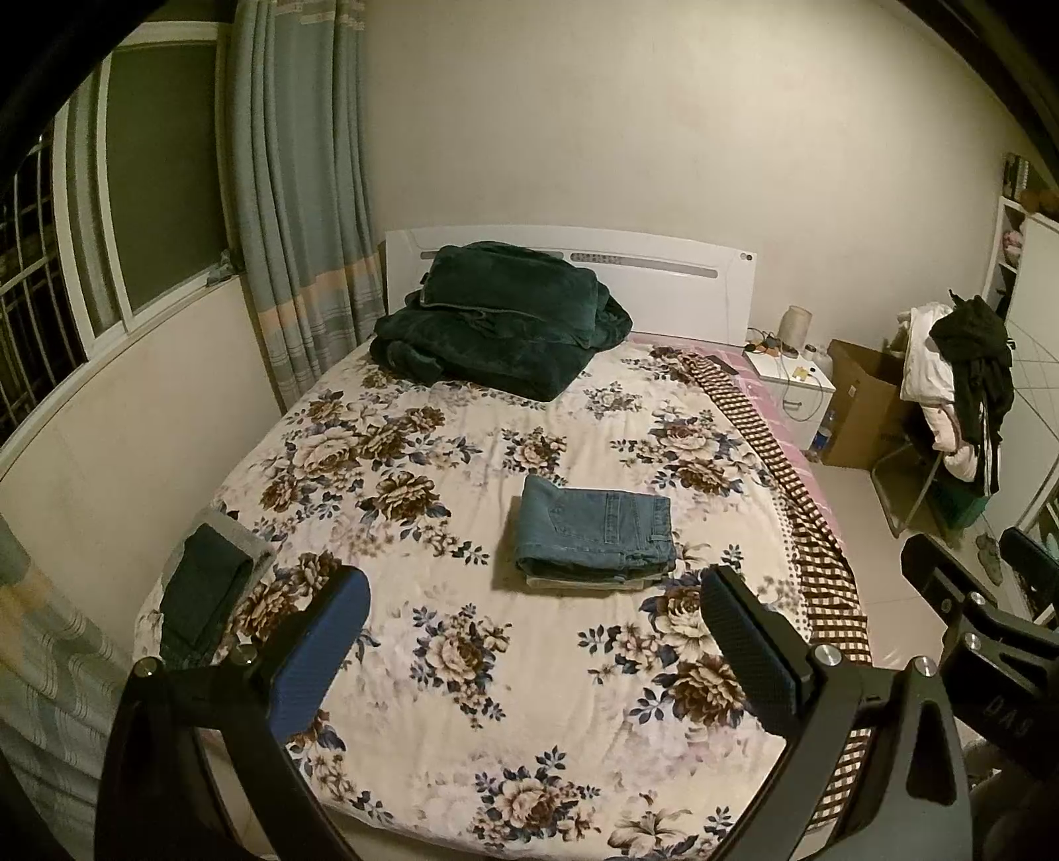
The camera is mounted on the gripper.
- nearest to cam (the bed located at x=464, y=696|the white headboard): bed
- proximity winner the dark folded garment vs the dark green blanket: dark folded garment
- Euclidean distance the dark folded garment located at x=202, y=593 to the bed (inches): 23.7
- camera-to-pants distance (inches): 31.1
